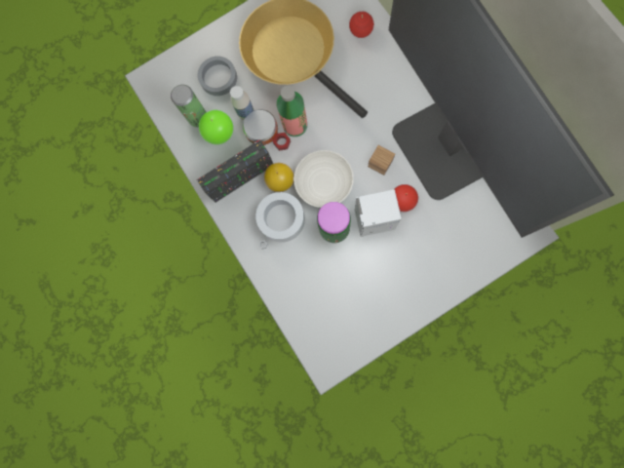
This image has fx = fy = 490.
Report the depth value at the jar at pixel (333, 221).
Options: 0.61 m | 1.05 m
1.05 m
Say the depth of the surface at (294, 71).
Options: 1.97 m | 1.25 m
1.25 m
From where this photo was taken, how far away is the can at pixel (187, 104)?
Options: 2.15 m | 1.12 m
1.12 m
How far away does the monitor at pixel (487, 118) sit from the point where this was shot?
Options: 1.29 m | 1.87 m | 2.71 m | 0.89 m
0.89 m
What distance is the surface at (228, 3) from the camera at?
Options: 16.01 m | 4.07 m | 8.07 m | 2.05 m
2.05 m
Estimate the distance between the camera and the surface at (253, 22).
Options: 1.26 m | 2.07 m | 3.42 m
1.26 m
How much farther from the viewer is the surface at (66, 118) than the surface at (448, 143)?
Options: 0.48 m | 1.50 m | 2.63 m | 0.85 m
0.85 m
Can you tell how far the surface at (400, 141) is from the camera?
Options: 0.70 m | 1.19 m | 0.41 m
1.19 m
